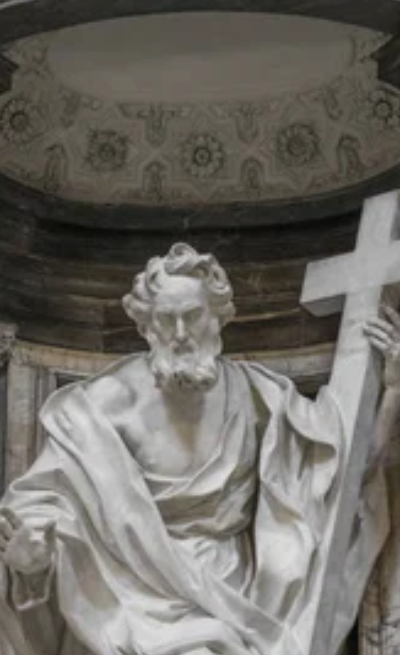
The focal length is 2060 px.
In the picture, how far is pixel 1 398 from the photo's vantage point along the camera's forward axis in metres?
7.44

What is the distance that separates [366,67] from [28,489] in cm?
210

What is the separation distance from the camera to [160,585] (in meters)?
6.53

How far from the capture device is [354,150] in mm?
7697

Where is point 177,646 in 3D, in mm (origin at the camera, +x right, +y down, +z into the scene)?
(-68, 984, 6325)

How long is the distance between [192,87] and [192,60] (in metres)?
0.14

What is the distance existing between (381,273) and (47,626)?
165cm

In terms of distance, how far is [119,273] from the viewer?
7.80 metres

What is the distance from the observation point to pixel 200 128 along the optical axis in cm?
781

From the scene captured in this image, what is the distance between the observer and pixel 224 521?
22.4 feet

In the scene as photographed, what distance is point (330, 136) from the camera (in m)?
7.72

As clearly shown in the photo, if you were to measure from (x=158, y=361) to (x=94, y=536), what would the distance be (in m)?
0.65

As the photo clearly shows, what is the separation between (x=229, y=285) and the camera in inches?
283

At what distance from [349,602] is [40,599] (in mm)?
1039

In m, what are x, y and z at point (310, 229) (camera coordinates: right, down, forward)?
(0.41, -0.37, 7.74)

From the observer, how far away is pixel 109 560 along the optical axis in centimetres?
655

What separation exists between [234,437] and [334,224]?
1.14 meters

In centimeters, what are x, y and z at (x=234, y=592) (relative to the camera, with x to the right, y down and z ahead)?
(11, 84, 654)
